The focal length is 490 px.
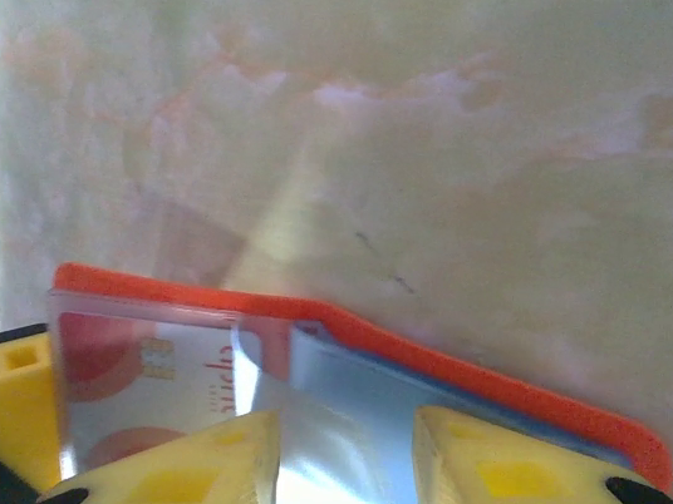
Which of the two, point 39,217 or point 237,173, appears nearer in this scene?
point 237,173

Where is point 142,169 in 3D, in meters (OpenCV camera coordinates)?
(-0.061, -0.026, 0.154)

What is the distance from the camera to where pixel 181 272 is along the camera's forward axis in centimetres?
15.2

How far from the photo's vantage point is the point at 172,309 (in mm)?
120

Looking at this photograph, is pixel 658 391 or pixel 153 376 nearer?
pixel 658 391

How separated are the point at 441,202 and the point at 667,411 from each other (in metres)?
0.05

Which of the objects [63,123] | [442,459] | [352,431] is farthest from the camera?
[63,123]

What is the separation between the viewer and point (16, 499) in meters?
0.15

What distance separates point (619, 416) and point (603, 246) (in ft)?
0.10

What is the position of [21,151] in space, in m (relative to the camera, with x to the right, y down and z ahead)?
(-0.135, -0.043, 0.207)

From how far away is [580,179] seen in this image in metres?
0.08

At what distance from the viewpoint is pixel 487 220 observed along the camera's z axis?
0.09 meters

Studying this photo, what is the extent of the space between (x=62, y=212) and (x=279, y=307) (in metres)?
0.12

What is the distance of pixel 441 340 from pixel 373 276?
0.78 inches

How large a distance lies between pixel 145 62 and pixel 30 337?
0.09 meters

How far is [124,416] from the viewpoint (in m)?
0.13

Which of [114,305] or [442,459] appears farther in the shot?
[114,305]

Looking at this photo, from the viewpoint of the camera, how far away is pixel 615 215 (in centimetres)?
7.7

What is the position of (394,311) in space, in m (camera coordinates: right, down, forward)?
(0.013, 0.013, 0.106)

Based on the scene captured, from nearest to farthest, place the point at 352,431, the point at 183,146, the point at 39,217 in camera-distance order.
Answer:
the point at 352,431, the point at 183,146, the point at 39,217

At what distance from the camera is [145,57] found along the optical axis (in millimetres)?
142

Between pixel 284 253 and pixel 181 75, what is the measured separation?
0.06 meters

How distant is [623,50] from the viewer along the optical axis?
2.83 inches
